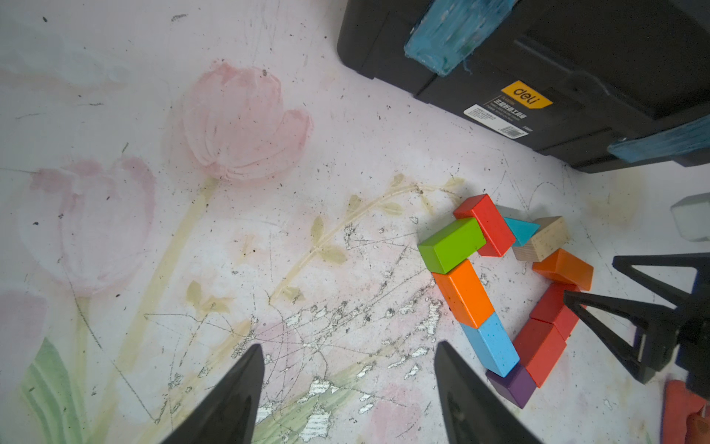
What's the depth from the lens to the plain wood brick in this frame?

About 28.7 cm from the camera.

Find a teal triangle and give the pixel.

520,229

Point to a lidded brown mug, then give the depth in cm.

I'd need a view that shows the lidded brown mug, and this one doesn't.

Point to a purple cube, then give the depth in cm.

513,386, 25.3 cm

